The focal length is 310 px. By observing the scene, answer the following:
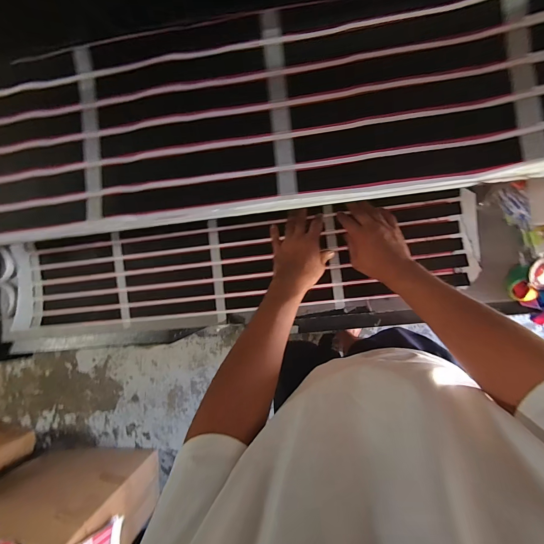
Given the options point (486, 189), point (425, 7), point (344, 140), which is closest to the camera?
point (425, 7)

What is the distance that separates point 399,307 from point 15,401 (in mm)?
2117

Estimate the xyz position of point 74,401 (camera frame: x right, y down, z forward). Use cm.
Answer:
(-101.1, 66.3, 169.6)

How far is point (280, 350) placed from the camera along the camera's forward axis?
17.66 inches

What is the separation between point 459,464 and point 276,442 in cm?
17.0

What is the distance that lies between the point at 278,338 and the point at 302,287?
96 mm

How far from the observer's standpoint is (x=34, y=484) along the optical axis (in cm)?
144.6

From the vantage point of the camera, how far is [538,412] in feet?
0.911

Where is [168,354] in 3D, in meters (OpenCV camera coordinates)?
(-0.492, 0.392, 1.549)

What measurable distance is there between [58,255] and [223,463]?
67.2 cm

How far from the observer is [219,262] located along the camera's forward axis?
2.160ft

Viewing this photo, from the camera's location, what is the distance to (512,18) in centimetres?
27.3

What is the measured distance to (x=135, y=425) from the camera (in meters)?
1.631

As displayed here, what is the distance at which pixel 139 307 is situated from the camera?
711 millimetres

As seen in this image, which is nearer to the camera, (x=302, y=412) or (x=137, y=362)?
(x=302, y=412)

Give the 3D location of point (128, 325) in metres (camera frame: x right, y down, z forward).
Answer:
(-0.319, 0.118, 0.722)

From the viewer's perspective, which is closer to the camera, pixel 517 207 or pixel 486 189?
pixel 517 207

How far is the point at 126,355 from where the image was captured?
1632 mm

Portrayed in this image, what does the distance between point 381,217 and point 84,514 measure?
67.25 inches

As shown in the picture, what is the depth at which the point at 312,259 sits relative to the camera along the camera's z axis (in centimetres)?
52.5

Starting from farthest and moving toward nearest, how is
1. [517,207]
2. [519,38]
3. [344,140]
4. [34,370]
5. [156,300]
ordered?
[34,370]
[156,300]
[517,207]
[344,140]
[519,38]

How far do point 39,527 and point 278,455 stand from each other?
1.576m

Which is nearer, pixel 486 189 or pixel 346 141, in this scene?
pixel 346 141
